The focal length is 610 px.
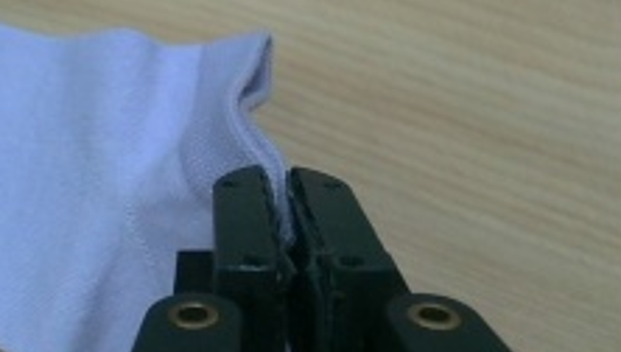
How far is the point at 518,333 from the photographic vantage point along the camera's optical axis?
0.491ft

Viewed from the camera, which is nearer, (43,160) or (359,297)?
(359,297)

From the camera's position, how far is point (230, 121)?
12.2cm

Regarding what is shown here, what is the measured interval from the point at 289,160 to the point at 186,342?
0.363 feet

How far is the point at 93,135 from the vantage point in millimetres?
146

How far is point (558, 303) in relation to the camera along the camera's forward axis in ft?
0.506

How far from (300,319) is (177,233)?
0.046 m

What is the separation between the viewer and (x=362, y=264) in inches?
3.11

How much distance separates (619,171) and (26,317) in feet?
0.511

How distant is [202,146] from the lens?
12.7 cm

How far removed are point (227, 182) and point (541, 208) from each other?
99 mm

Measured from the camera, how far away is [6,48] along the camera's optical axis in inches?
6.71

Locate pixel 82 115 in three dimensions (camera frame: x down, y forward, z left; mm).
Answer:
(-16, 153, 60)

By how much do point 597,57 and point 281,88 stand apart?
9.6 cm

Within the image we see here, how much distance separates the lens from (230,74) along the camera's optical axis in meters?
0.129

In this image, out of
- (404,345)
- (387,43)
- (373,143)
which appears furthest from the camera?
(387,43)

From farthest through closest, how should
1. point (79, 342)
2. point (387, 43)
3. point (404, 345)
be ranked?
point (387, 43), point (79, 342), point (404, 345)

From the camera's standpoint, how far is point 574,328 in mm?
151

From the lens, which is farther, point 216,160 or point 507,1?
point 507,1

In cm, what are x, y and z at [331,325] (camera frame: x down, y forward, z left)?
(1.8, 7.6, -0.2)

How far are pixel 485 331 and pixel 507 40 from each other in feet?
0.485

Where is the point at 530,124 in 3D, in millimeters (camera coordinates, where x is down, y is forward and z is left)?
(-15, 182, -61)

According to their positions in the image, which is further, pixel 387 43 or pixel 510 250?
pixel 387 43
